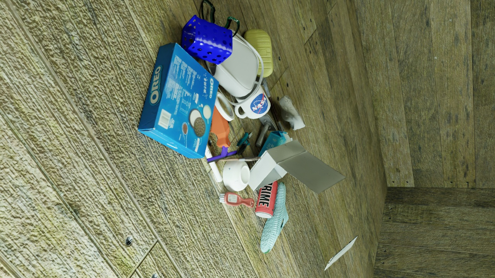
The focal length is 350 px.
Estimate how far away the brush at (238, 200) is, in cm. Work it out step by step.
Edge pixels: (219, 196), (254, 204)
True size across the view ~ 11.4 cm
Apparent size = sqrt((254 - 219)**2 + (204 - 196)**2) = 36 px
Depth = focal length * true size / apparent size = 350 * 11.4 / 36 = 110.8 cm
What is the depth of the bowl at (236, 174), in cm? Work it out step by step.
Edge pixels: (236, 160), (236, 191)
True size across the view ~ 9.8 cm
Apparent size = 191 - 160 = 31 px
Depth = focal length * true size / apparent size = 350 * 9.8 / 31 = 110.6 cm
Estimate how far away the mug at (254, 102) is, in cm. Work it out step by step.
Edge pixels: (237, 116), (266, 94)
True size across the view ~ 12.2 cm
Apparent size = sqrt((266 - 237)**2 + (116 - 94)**2) = 36 px
Depth = focal length * true size / apparent size = 350 * 12.2 / 36 = 118.6 cm
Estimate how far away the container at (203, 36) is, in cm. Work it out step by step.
Edge pixels: (182, 30), (232, 51)
True size across the view ~ 14.6 cm
Apparent size = sqrt((232 - 182)**2 + (51 - 30)**2) = 54 px
Depth = focal length * true size / apparent size = 350 * 14.6 / 54 = 94.6 cm
